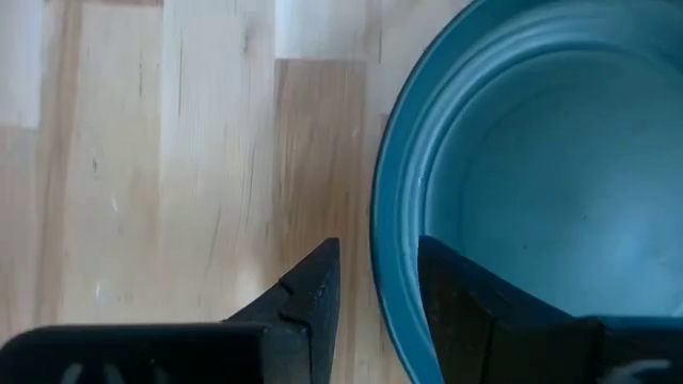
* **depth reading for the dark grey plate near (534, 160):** 146mm
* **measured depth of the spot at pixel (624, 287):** 150mm
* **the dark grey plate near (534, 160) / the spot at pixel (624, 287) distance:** 70mm
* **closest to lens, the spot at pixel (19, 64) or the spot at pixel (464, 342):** the spot at pixel (464, 342)
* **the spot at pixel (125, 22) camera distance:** 135mm
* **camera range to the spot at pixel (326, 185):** 142mm
